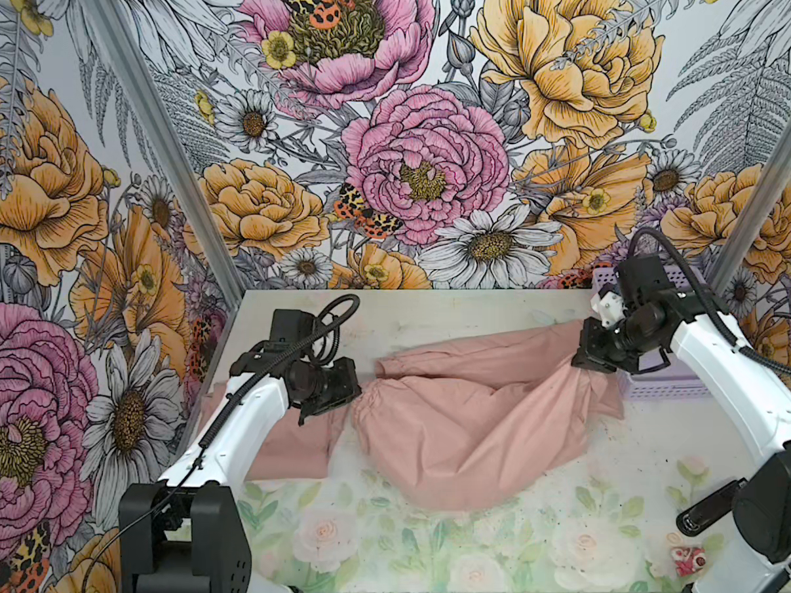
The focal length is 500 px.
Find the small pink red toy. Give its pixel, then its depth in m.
(687, 561), 0.797 m
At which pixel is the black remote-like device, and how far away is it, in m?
(689, 522), 0.870 m
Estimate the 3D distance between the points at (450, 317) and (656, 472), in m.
0.546
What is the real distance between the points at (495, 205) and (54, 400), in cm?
84.6
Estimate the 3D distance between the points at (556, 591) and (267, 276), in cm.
96.1
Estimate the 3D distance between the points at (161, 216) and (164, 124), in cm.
16.7
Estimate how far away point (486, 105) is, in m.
0.925
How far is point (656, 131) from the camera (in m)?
0.964
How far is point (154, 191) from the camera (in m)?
0.944
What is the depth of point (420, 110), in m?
0.932
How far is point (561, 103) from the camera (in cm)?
92.4
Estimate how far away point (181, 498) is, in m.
0.455
